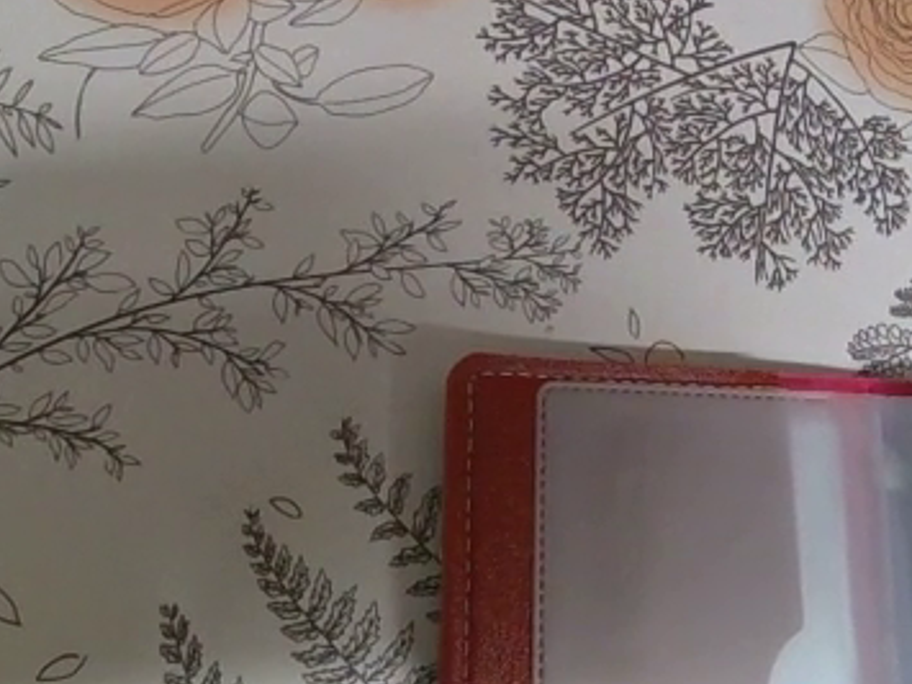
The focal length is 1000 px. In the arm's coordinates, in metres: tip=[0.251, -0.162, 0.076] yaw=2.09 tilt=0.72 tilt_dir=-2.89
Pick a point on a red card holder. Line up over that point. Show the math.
Red card holder: pixel (489, 667)
Spot straight below the gripper: (340, 572)
Offset right in the image ≈ 0.022 m
Offset up in the image ≈ -0.014 m
Image right, in the arm's axes = (cos(yaw), sin(yaw)) = (cos(2.09), sin(2.09)) = (-0.496, 0.868)
Image up, in the arm's axes = (-sin(yaw), cos(yaw)) = (-0.868, -0.496)
Move = offset right × image right + offset up × image up = 0.022 × (-0.496, 0.868) + (-0.014) × (-0.868, -0.496) = (0.001, 0.026) m
New position = tip + move = (0.251, -0.162) + (0.001, 0.026) = (0.252, -0.136) m
Length of the move = √(0.001² + 0.026²) = 0.026 m
Lined up already (within 0.02 m)? 0.026 ≥ 0.02, so no
